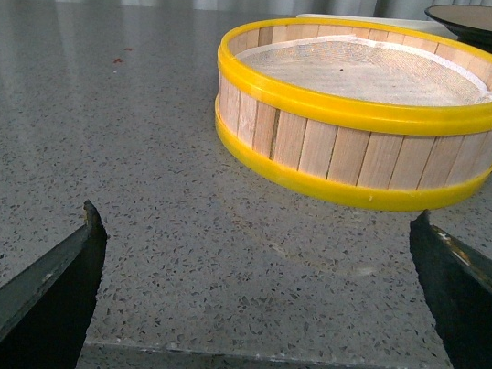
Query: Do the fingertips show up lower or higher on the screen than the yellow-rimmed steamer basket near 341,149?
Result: lower
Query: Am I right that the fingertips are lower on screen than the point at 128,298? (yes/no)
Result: no
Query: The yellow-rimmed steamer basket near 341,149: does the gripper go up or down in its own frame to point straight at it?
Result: down
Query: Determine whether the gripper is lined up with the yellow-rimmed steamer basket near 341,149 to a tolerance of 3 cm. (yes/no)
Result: no
